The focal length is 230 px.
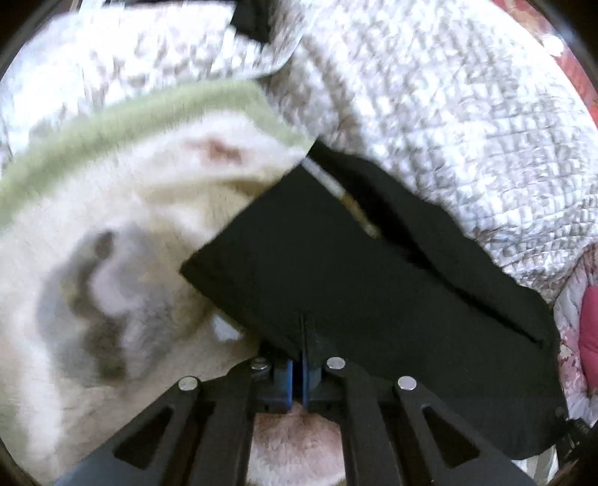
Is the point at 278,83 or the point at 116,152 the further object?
the point at 278,83

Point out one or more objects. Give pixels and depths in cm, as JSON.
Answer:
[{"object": "black pants", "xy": [317, 269], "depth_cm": 14.2}, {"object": "fleecy cream blanket", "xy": [112, 209], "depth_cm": 11.1}, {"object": "quilted grey-white coverlet", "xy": [429, 112], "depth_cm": 26.1}]

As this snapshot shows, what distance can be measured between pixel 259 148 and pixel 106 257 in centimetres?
17.8

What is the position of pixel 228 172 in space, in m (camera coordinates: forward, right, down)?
(0.142, -0.045, -0.056)

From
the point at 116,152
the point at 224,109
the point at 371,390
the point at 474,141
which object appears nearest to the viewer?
the point at 371,390

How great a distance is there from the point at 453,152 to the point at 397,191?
0.176 meters

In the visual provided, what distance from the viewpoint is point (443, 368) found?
0.130 meters

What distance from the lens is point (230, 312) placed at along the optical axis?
0.094 m

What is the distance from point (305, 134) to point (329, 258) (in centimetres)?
28.0

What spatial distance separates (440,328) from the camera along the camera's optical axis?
15.4cm

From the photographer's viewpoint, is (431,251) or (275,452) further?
(431,251)

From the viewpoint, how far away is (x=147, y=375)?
7.0 cm

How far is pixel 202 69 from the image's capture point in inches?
7.25

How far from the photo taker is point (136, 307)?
0.081 m

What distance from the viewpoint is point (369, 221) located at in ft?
0.685

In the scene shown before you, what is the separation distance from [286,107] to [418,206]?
259 mm

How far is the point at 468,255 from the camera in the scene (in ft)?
0.754

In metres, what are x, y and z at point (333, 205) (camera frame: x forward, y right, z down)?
(0.178, 0.030, -0.041)
